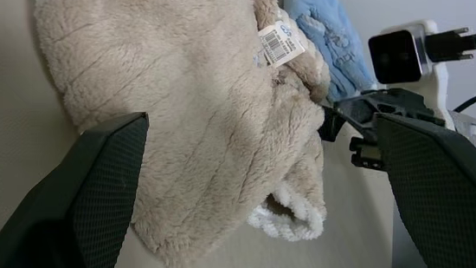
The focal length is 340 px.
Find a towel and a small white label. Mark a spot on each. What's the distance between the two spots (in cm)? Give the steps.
Towel: pixel (312, 3), depth ≈ 35.5 cm
Small white label: pixel (281, 44), depth ≈ 19.2 cm
Offset across the image ≈ 9.1 cm
Depth offset = 35.5 - 19.2 = 16.3 cm
Distance = √(offset across the image² + depth offset²) = √(9.1² + 16.3²) = 18.7 cm
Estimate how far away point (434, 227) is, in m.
0.074
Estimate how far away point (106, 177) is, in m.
0.071
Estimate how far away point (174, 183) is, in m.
0.115
